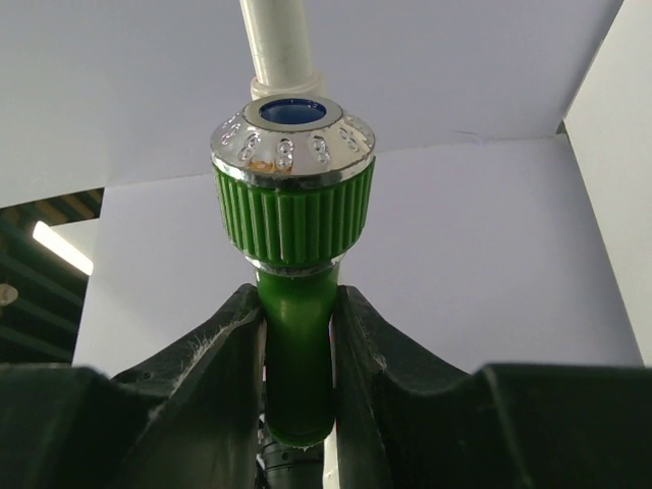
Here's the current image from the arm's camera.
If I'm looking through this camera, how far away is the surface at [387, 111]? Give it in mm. 780 mm
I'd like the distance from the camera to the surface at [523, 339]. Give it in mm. 692 mm
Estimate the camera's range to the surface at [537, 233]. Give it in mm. 768 mm
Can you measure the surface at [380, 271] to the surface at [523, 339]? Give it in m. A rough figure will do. 0.25 m
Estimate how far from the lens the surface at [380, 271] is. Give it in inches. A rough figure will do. 30 in
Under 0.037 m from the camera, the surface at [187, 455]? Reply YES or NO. NO
